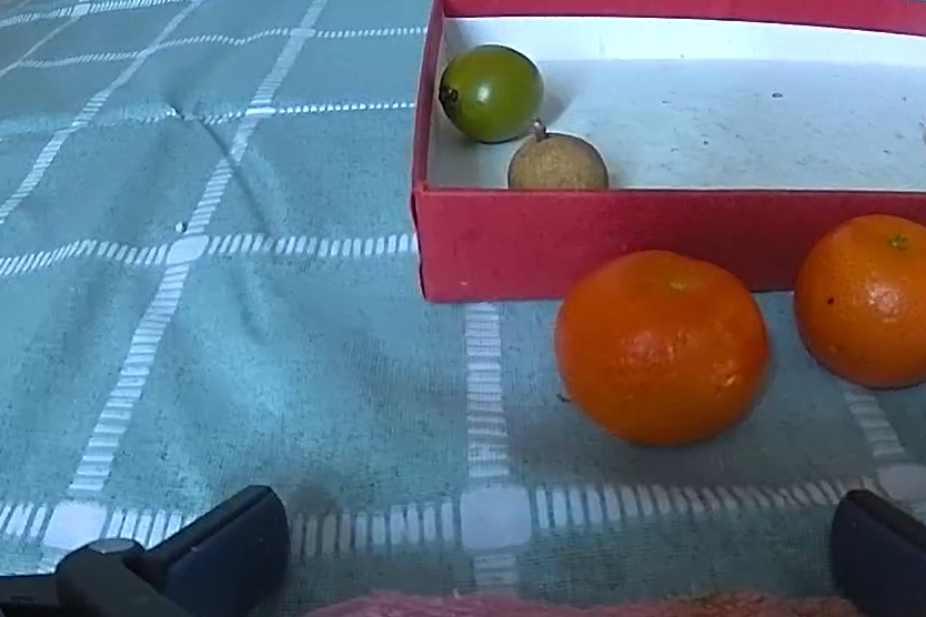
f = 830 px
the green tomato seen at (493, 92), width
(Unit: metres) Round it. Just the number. 0.03
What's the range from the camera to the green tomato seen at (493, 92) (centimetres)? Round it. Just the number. 27
